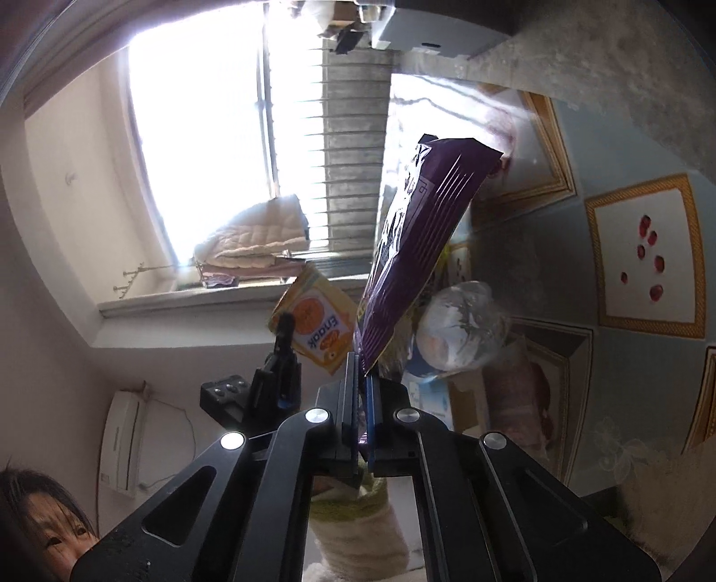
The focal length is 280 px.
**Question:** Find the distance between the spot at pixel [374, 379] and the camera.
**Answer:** 10.3 centimetres.

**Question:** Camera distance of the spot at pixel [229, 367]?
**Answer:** 147.7 centimetres.

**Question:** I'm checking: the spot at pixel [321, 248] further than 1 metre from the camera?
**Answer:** Yep.

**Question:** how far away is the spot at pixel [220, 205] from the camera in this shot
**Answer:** 218.7 centimetres.

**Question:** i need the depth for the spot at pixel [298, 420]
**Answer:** 7.6 centimetres.

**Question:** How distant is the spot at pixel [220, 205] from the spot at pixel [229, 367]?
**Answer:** 153.4 centimetres.

